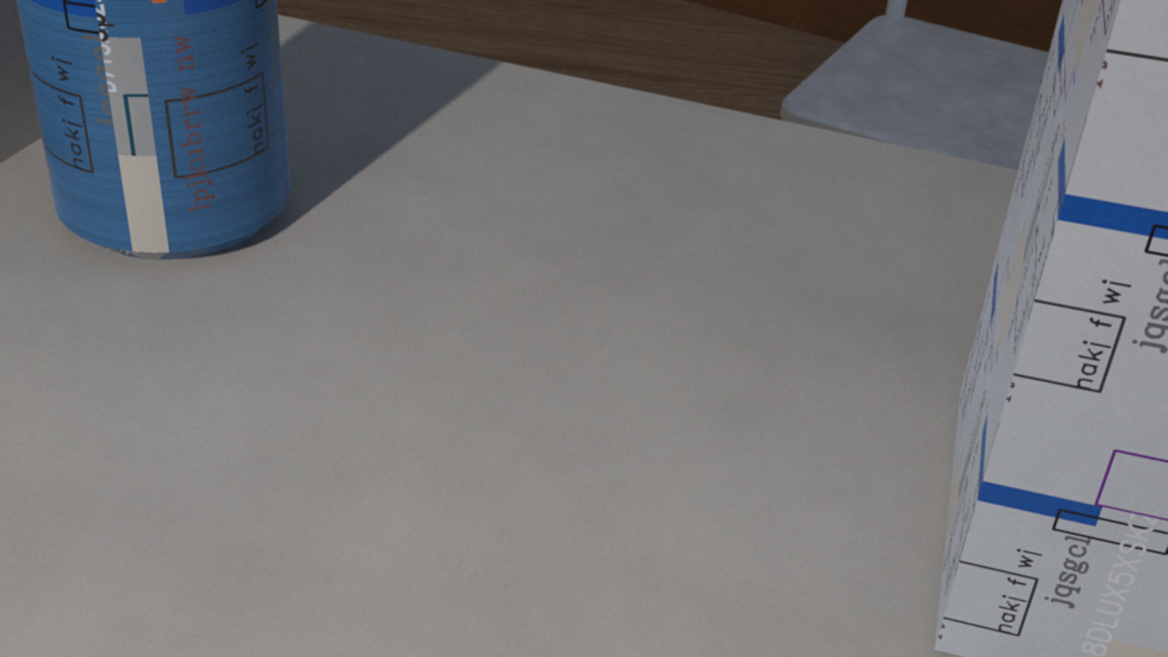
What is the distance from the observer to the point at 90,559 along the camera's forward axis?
0.287 m

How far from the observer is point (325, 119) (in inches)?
17.98

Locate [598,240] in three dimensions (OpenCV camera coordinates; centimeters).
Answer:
(0.4, -2.6, 40.3)

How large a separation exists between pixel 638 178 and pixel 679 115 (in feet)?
0.160

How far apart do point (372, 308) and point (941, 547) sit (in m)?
0.158

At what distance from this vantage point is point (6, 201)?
0.403 meters

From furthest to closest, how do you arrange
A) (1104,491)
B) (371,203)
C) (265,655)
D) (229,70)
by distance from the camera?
(371,203) > (229,70) > (265,655) > (1104,491)

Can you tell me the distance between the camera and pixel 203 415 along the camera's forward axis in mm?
328

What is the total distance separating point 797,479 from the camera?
1.052 feet

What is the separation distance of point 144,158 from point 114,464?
8.7 cm

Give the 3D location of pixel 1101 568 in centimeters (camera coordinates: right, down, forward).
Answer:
(9.5, 4.4, 25.6)

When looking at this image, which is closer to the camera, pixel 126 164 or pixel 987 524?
pixel 987 524

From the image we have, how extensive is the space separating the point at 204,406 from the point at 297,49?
0.208 m

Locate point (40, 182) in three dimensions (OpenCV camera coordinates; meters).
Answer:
(-0.161, -0.043, 0.413)

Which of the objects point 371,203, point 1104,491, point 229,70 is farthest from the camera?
point 371,203

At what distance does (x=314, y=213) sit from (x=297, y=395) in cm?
8.7

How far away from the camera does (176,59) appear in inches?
13.59

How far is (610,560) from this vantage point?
295 millimetres

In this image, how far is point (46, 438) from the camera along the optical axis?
318 millimetres

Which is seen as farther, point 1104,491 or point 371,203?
point 371,203

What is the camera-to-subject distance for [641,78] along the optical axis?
9.841 feet

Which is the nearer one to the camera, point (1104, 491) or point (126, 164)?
point (1104, 491)

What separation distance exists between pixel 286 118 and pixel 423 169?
0.185 ft
